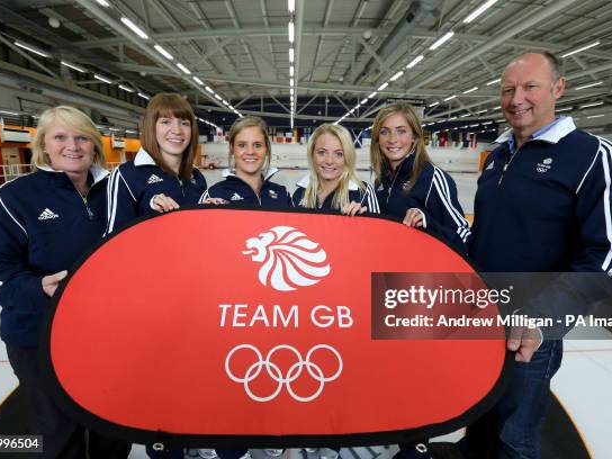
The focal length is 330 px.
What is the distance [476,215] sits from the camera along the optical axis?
55.8 inches

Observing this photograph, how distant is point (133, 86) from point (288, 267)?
1635 centimetres

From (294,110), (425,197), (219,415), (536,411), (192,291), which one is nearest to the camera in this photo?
(219,415)

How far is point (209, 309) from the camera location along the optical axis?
1002 mm

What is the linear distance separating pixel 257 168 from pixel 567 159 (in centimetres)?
130

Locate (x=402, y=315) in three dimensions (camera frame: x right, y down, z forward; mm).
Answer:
(303, 271, 1042)

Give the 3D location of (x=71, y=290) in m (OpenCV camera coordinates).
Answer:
(-0.71, 0.19, 1.01)

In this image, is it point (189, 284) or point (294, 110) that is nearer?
point (189, 284)

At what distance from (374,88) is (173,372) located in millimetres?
13389

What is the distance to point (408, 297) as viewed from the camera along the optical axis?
1.08m

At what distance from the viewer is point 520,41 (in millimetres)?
8847

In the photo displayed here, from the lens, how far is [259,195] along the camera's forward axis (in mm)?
1779

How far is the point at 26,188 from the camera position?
4.04ft

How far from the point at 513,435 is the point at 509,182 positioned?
3.15 ft

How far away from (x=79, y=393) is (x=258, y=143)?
124 cm

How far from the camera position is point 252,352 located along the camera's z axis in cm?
95

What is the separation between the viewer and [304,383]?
0.92 meters

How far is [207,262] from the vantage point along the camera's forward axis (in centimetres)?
110

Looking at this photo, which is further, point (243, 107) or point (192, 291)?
point (243, 107)

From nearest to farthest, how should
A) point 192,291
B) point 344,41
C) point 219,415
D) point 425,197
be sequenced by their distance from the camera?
point 219,415
point 192,291
point 425,197
point 344,41

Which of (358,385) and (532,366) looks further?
(532,366)

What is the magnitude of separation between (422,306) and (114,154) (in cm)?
2223

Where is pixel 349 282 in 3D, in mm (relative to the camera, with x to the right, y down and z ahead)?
(143, 176, 1092)
